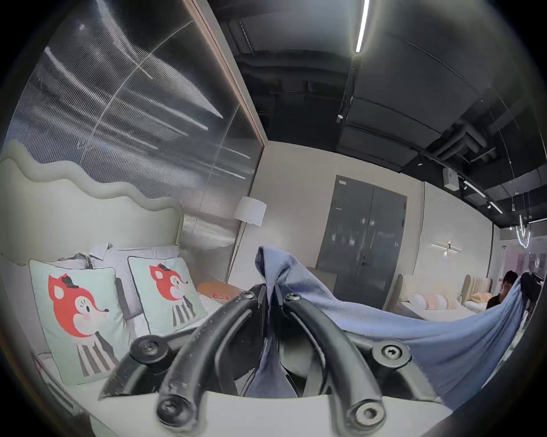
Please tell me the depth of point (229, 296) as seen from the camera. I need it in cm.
144.2 centimetres

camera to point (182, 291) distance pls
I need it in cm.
72.9 centimetres

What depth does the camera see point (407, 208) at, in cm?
227.2 centimetres

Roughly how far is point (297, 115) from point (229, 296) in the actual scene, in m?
3.294 metres

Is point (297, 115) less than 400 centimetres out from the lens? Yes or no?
yes

